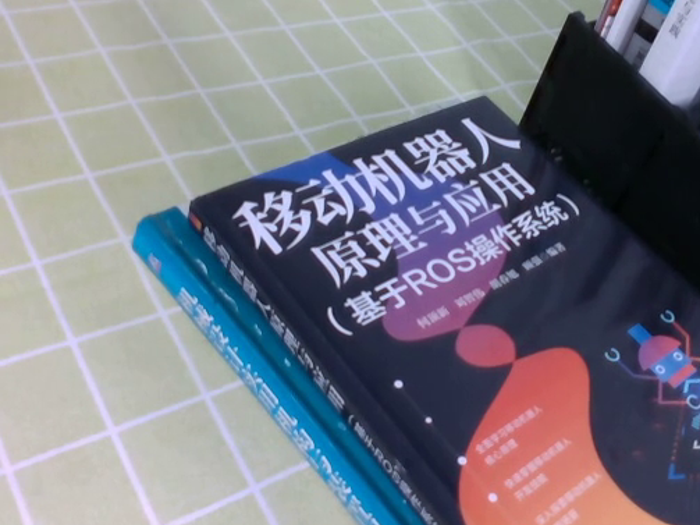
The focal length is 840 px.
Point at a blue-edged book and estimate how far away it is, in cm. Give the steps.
Pixel: (252, 346)
Opposite edges: (271, 415), (314, 381)
Size in the image = sqrt((314 - 271)^2 + (415 - 381)^2) = 55 px
Actual size ≈ 2.2 cm
Depth = focal length * actual size / size in the image = 840 * 2.2 / 55 = 33.6 cm
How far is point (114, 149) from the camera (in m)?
0.45
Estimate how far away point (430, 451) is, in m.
0.30
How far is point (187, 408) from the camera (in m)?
0.36
